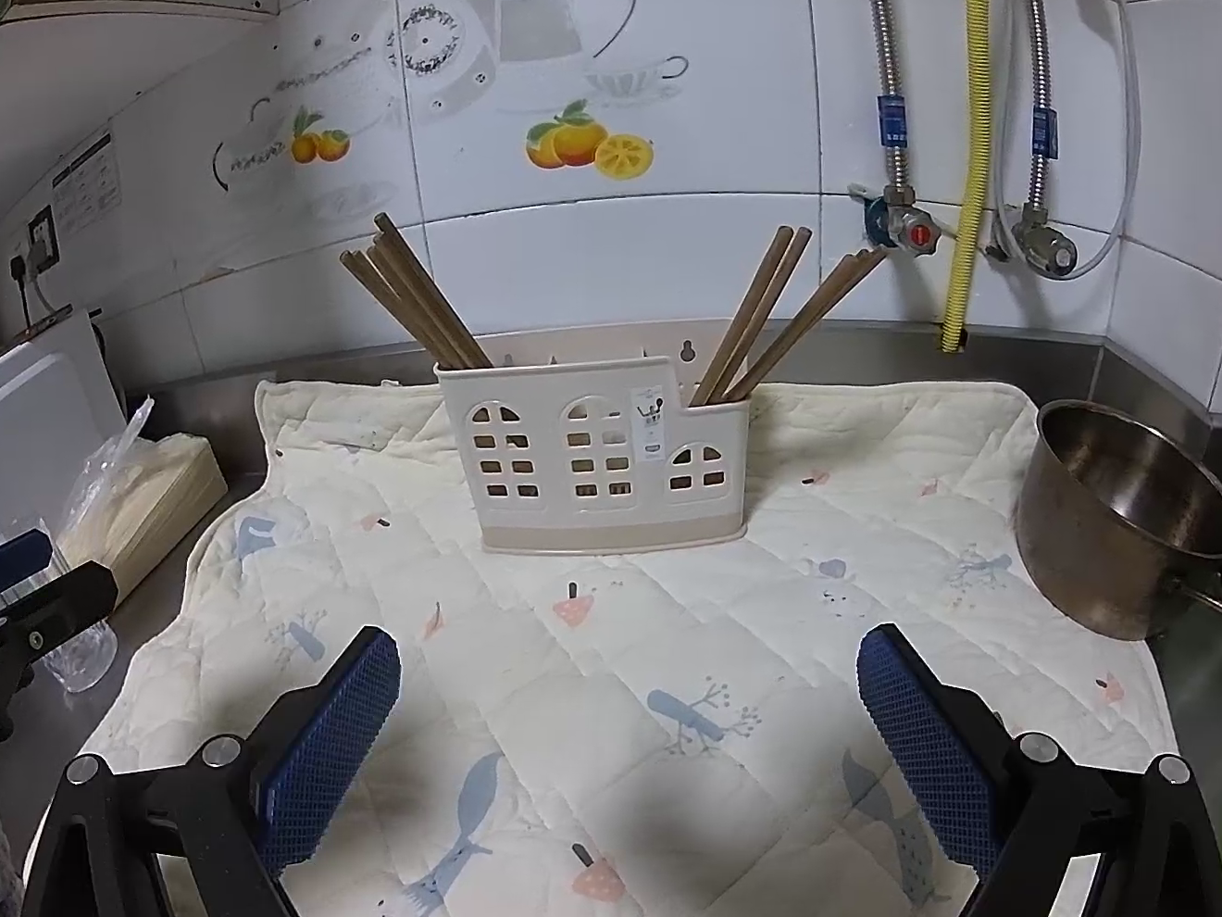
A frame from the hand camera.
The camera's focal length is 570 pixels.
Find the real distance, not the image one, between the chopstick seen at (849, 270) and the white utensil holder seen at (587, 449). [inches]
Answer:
7.4 inches
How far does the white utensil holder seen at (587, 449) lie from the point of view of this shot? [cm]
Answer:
35.6 centimeters
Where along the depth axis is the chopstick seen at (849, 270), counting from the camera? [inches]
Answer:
10.4 inches
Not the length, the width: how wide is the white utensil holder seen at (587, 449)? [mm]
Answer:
187 millimeters
